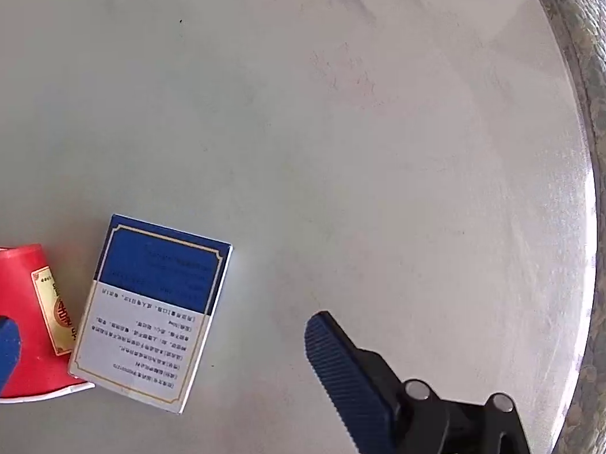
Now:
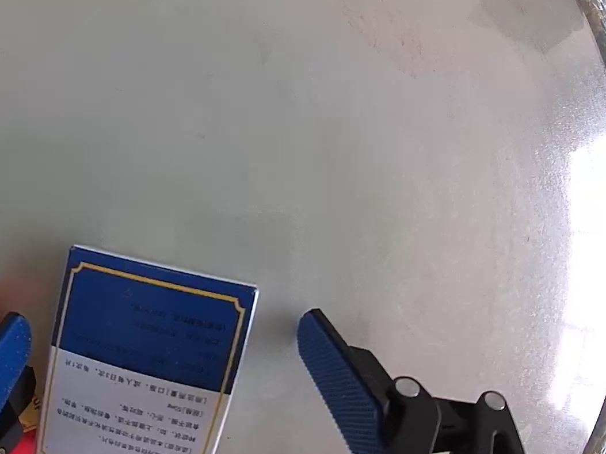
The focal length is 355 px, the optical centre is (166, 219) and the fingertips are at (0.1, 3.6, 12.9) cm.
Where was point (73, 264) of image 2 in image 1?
[113, 225]
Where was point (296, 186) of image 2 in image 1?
[266, 182]
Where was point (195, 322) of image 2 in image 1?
[189, 264]
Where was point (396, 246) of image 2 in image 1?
[338, 227]
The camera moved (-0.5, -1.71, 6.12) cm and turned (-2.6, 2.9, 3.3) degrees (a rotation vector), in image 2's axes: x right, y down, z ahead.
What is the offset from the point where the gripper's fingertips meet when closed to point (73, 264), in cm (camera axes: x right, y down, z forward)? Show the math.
Match in image 1: (113, 225)
Lens distortion: small
With the camera's turn undone = (113, 225) rotated by (2.6, -2.9, -3.3) degrees = (94, 212)
Disparity in y = 212 - 264 = -52 px
Pixels from centre = 212 - 219 = -7 px
Depth = (focal length × move down - pixels from centre × move ahead) / disparity = (355 × (-1.71) - (-7) × 6.12) / (-52) = (-607.05 - (-42.84)) / (-52) = -564.21 / (-52) = 10.9 cm
Right of the camera = (x - centre x) × depth / focal length = (73 - 166) × 10.9 / 355 = -2.9 cm
Down from the camera = (y - centre y) × depth / focal length = (264 - 219) × 10.9 / 355 = 1.4 cm
From the fingertips = (right, down, depth) - fingertips = (-2.9, 1.4, 10.9) - (0.1, 3.6, 12.9) = (-3.0, -2.2, -2.0) cm
Is that point where the fingertips would close? no
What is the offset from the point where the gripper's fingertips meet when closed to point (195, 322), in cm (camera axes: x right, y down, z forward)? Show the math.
Match in image 1: (189, 264)
Lens distortion: small
With the camera's turn undone = (189, 264) rotated by (2.6, -2.9, -3.3) degrees = (173, 247)
Disparity in y = 247 - 322 = -75 px
Pixels from centre = 247 - 219 = 28 px
Depth = (focal length × move down - pixels from centre × move ahead) / disparity = (355 × (-1.71) - 28 × 6.12) / (-75) = (-607.05 - 171.36) / (-75) = -778.41 / (-75) = 10.4 cm
Right of the camera = (x - centre x) × depth / focal length = (195 - 166) × 10.4 / 355 = 0.8 cm
Down from the camera = (y - centre y) × depth / focal length = (322 - 219) × 10.4 / 355 = 3.0 cm
From the fingertips = (right, down, depth) - fingertips = (0.8, 3.0, 10.4) - (0.1, 3.6, 12.9) = (0.7, -0.6, -2.5) cm
Is that point where the fingertips would close? maybe
